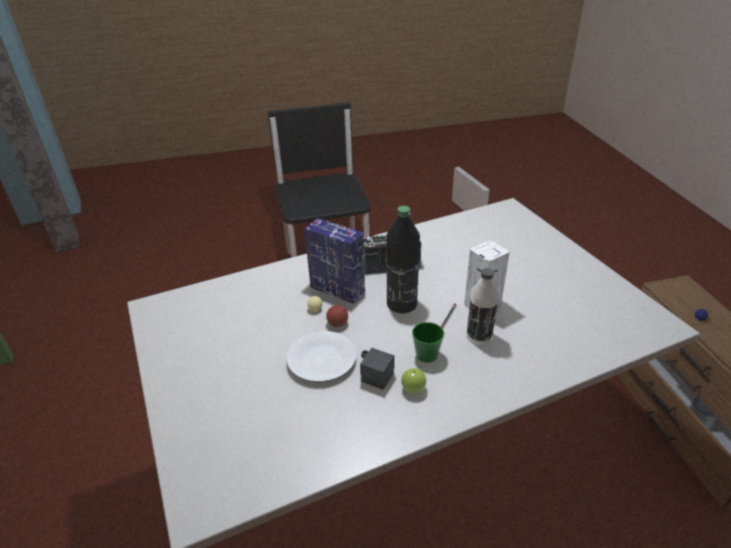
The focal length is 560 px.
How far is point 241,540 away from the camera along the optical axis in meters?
1.92

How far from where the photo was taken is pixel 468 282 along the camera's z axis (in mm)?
1538

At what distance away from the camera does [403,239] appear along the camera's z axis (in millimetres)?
1430

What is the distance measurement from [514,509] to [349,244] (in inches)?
46.52

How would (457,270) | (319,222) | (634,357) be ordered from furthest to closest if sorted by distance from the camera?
(457,270) → (319,222) → (634,357)

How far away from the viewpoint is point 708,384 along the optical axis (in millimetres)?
1931

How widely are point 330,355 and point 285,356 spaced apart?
116 mm

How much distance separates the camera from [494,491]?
203.9cm

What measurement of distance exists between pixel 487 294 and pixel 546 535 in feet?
3.42

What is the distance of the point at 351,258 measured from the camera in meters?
1.51

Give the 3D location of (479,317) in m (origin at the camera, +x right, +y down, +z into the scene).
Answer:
(0.285, 0.109, 1.408)

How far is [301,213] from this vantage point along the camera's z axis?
2.75 m

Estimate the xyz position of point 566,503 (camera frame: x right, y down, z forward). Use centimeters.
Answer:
(71.2, 81.6, 199.5)

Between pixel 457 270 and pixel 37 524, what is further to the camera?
pixel 37 524

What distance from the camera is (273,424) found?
1.28 meters

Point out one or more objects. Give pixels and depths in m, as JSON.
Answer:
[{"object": "cube", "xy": [377, 368], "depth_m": 1.321}, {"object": "bottle", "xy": [402, 263], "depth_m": 1.468}, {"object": "cup", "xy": [428, 336], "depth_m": 1.442}]

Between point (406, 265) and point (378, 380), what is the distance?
1.038ft

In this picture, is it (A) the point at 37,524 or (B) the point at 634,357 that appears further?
(A) the point at 37,524
